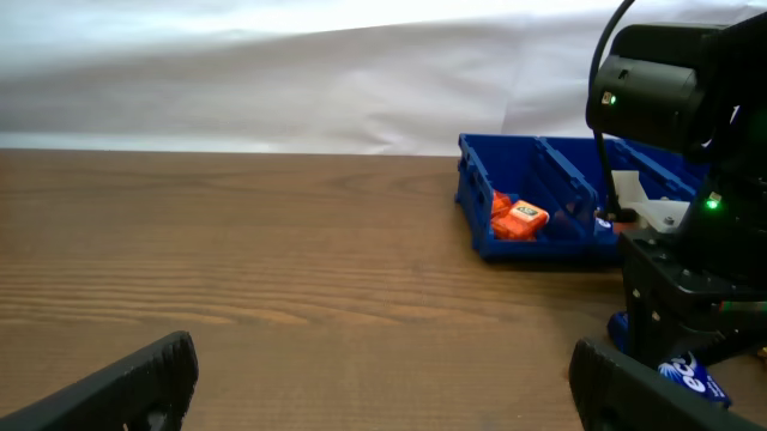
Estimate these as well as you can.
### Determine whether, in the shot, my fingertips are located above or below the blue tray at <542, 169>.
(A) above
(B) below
(B) below

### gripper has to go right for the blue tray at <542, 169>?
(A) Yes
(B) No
(A) Yes

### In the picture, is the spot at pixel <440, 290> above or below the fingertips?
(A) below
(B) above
(B) above

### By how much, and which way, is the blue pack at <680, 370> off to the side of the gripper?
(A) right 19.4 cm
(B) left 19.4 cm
(A) right 19.4 cm

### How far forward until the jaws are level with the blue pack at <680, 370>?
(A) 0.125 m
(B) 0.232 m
(A) 0.125 m

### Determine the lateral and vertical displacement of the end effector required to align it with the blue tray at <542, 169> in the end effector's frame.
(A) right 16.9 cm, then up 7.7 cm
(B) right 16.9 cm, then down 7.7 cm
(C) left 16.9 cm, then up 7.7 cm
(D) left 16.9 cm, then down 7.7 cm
(B) right 16.9 cm, then down 7.7 cm

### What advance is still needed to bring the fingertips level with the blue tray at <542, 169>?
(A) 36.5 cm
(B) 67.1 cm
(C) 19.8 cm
(A) 36.5 cm

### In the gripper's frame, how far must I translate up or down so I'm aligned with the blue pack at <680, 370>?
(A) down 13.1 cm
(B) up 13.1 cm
(A) down 13.1 cm

